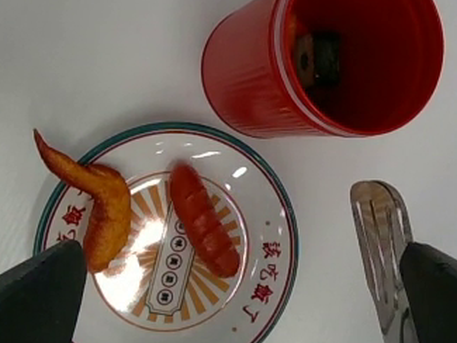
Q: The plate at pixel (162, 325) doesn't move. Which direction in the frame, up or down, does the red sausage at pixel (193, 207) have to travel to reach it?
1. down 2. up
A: 1
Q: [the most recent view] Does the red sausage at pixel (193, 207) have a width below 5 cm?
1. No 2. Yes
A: 2
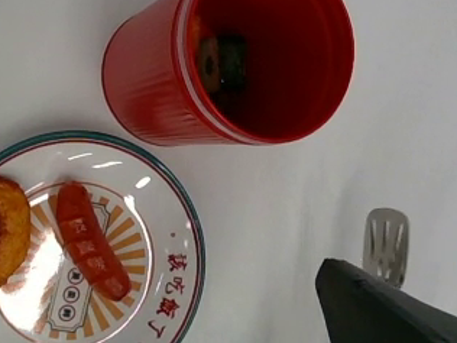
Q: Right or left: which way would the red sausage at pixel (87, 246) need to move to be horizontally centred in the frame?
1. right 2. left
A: 1
